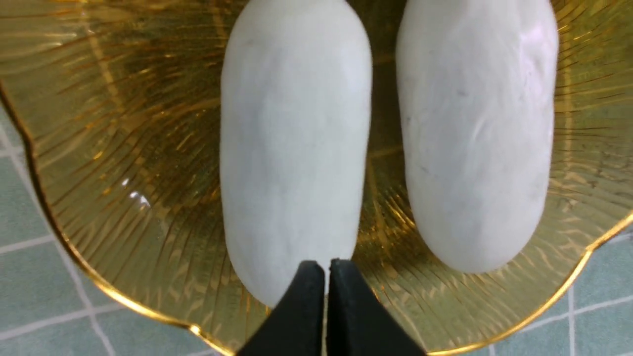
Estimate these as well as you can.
camera to the surface at x=518, y=46 longer than camera to the surface at x=171, y=111? Return a boolean.
false

camera to the surface at x=25, y=96 longer than camera to the surface at x=117, y=41? Return a boolean.
false

camera to the surface at x=497, y=315 longer than camera to the surface at x=177, y=34? Return a boolean.
true

For the log: distance between the surface at x=171, y=111 and the surface at x=177, y=34? Tell me briefly.
Close to 0.030 metres.

